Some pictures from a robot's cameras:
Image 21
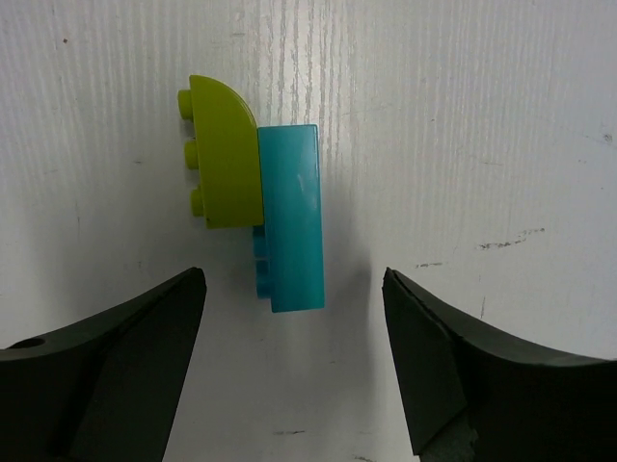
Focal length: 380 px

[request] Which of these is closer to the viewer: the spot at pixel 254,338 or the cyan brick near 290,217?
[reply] The cyan brick near 290,217 is nearer.
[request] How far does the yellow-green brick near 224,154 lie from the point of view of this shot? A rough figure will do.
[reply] About 119 millimeters from the camera.
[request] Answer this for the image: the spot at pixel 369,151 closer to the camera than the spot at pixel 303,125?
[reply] nope
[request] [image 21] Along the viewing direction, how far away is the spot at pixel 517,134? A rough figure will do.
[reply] It's roughly 163 millimeters from the lens.
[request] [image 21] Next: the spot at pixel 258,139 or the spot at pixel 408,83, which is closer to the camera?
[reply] The spot at pixel 258,139 is closer.
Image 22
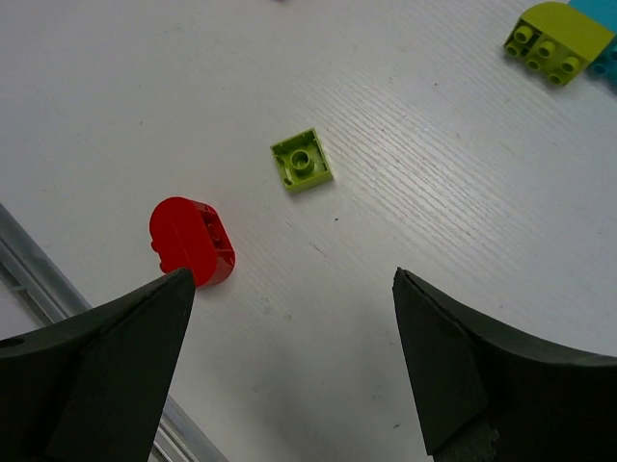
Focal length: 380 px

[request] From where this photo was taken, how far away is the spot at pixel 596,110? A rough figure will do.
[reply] Somewhere near 233 millimeters.
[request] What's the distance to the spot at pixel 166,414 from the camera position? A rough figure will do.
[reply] Approximately 279 millimeters.
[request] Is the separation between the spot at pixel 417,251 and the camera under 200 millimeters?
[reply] nope
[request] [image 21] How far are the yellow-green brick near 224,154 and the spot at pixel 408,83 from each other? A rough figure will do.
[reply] About 82 millimeters apart.
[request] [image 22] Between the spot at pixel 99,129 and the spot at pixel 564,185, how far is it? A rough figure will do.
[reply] About 341 millimeters.
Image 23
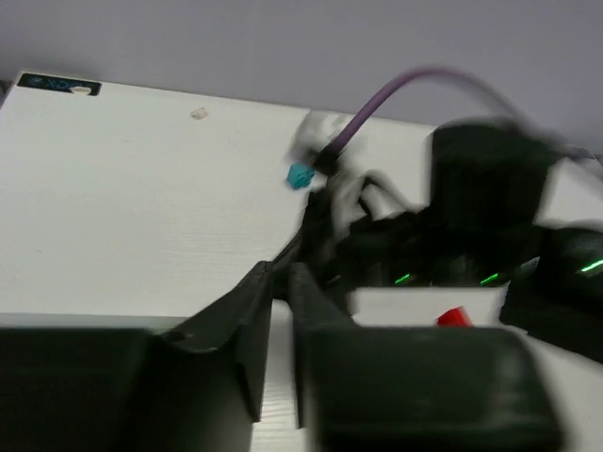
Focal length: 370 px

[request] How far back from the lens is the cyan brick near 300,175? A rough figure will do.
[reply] I'd estimate 533 millimeters.
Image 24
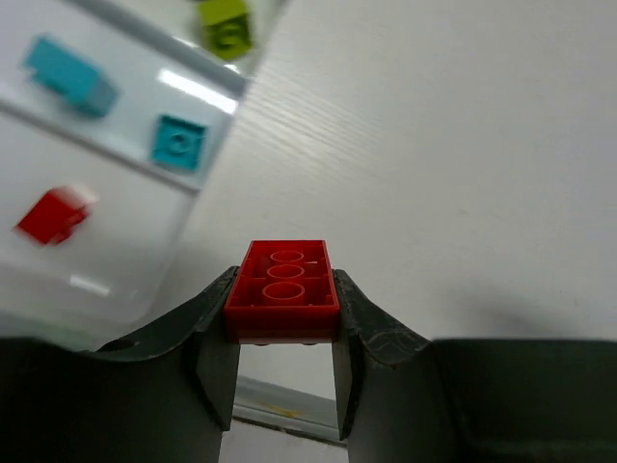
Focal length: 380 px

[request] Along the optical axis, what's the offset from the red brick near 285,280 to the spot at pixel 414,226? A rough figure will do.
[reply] About 221 millimeters further away.
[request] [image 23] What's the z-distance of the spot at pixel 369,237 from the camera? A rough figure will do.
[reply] Its depth is about 271 millimeters.
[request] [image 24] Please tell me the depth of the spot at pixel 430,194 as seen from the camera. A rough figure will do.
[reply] Roughly 342 millimeters.
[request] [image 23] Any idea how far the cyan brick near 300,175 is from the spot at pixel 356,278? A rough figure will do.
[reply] About 287 millimeters.
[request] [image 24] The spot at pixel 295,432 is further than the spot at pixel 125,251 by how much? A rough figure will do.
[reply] The spot at pixel 295,432 is 70 millimeters farther back.
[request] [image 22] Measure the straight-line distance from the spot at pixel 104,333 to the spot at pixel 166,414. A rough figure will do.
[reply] About 229 millimeters, straight-line.
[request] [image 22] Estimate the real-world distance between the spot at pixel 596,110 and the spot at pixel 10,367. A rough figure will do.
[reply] About 303 millimeters, straight-line.
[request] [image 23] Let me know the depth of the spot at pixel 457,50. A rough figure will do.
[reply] Maybe 592 millimeters.
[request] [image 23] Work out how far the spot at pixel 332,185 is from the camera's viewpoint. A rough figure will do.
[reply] That's 242 millimeters.
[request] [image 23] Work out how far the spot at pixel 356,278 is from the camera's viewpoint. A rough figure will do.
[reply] It's roughly 272 millimeters from the lens.
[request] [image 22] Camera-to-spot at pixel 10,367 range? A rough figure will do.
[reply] 60 millimeters, roughly.
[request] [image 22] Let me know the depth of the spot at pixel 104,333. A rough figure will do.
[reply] 88 millimeters from the camera.
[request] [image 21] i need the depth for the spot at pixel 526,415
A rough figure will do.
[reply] Its depth is about 57 millimeters.
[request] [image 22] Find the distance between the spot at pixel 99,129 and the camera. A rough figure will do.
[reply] 302 millimeters or so.
